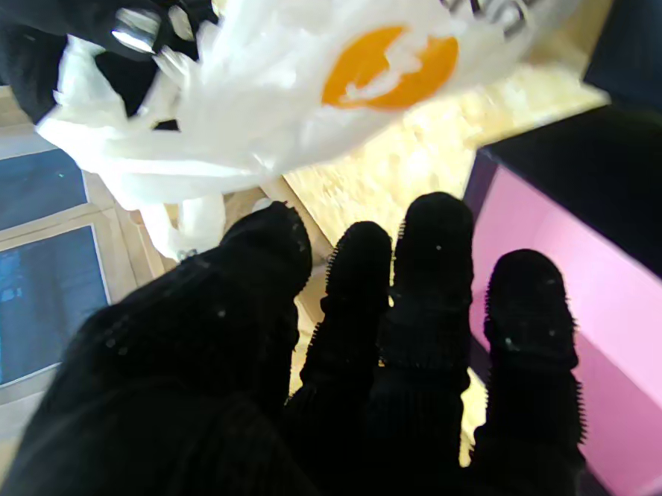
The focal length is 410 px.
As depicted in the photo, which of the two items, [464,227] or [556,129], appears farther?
[556,129]

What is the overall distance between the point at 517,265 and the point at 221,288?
8.4 centimetres

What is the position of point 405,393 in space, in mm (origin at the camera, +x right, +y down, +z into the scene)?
(19, 38, 107)

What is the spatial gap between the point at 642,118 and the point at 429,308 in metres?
0.139

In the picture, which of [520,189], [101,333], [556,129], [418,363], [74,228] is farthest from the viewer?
[74,228]

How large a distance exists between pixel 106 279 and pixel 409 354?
545 mm

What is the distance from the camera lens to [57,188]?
66.9 cm

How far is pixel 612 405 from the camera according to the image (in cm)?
22.7

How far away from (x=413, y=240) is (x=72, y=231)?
0.643 metres

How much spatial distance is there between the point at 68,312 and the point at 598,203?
0.571 m

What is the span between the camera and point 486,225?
21.8 centimetres

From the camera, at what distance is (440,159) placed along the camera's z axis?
0.322m

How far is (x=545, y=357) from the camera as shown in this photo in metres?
0.112

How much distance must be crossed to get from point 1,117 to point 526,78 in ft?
3.382

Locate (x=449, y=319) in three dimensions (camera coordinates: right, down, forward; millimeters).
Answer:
(32, 20, 114)

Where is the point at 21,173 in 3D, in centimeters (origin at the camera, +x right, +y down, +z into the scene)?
(-56.8, -13.8, 69.7)

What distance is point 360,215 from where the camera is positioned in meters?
0.489

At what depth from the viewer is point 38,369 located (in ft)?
1.470

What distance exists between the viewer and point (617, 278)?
22.8cm

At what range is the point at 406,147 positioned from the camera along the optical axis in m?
0.356

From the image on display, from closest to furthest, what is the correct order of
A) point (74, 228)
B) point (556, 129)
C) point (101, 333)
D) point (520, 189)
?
point (101, 333) < point (556, 129) < point (520, 189) < point (74, 228)

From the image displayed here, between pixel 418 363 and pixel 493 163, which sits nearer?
pixel 418 363

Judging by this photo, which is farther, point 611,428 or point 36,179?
point 36,179
